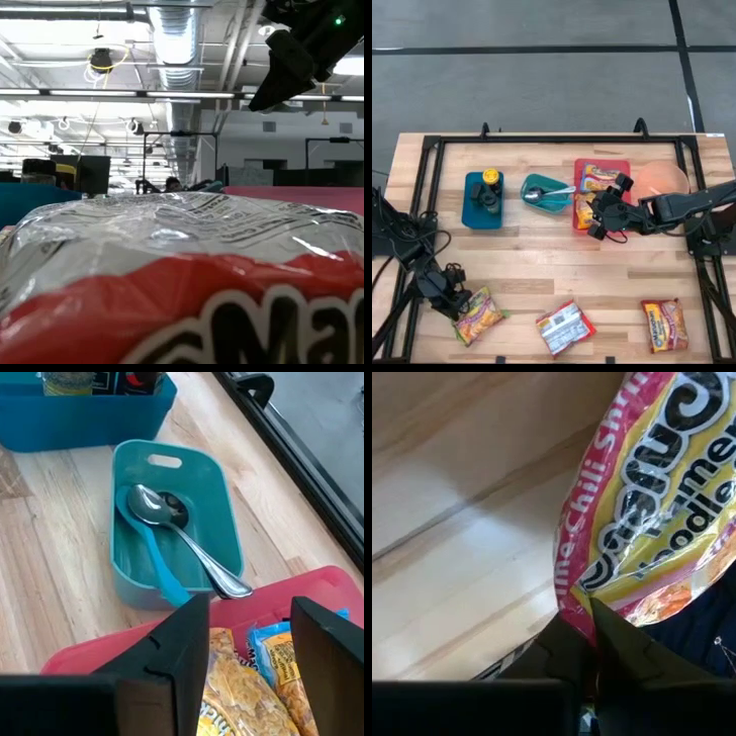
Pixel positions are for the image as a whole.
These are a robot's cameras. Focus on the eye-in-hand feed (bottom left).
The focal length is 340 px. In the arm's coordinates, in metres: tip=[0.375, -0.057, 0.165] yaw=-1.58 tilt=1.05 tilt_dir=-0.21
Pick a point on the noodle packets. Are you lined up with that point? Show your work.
Noodle packets: pixel (245, 684)
Where the gripper would land, going straight down: (151, 717)
Gap right in the picture ≈ 0.055 m
Gap up in the picture ≈ 0.017 m
Picture right, in the arm's axes = (cos(yaw), sin(yaw)) = (cos(-1.58), sin(-1.58)) = (-0.009, -1.000)
Picture up, in the arm's axes = (-sin(yaw), cos(yaw)) = (1.000, -0.009)
Move = gap right × picture right + gap up × picture up = 0.055 × (-0.009, -1.000) + 0.017 × (1.000, -0.009) = (0.017, -0.055) m
Target = tip + move = (0.375, -0.057) + (0.017, -0.055) = (0.392, -0.112) m
Distance to move = √(0.017² + (-0.055)²) = 0.058 m
Lined up (within 0.02 m)? 0.058 ≥ 0.02, so no
